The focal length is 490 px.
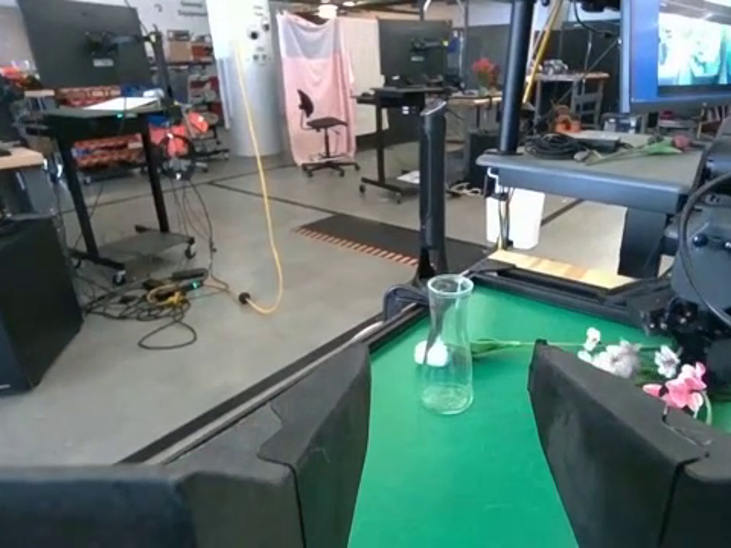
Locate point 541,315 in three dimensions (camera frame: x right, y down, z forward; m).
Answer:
(0.259, 0.062, 0.704)

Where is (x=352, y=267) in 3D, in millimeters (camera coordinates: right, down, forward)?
(-73, -42, 3096)

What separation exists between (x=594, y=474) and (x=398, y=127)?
540.7 cm

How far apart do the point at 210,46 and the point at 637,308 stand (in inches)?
238.67

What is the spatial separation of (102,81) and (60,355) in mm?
1480

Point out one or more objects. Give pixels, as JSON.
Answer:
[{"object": "clear vase", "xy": [446, 343]}]

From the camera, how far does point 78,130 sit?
9.061 ft

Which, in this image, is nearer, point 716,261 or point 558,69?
point 716,261

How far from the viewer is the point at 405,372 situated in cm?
59.9

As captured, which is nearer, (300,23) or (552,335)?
(552,335)

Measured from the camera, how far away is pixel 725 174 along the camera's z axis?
1.361 ft

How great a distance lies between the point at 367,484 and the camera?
1.443ft

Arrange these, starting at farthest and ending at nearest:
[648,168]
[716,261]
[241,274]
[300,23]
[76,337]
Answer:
[300,23], [241,274], [76,337], [648,168], [716,261]

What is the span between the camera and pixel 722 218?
38.5cm

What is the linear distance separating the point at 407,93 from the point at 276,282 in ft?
6.182

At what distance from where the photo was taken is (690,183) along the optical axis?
837mm

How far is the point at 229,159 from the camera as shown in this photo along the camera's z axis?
5964mm

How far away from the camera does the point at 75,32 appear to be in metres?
2.644
